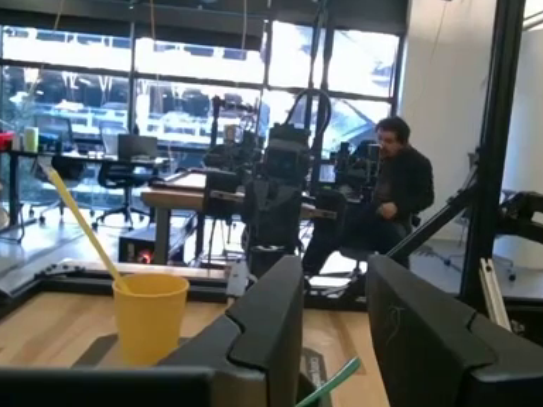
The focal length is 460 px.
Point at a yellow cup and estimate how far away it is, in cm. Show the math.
Pixel: (149, 307)
Edges: (116, 320), (181, 320)
Span in the image = 181 − 116 = 65 px
True span ≈ 6.8 cm
Depth = focal length × true span ÷ span in the image = 460 × 6.8 ÷ 65 = 48.1 cm
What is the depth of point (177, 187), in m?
2.103
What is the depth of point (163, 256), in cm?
227.0
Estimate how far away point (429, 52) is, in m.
4.291
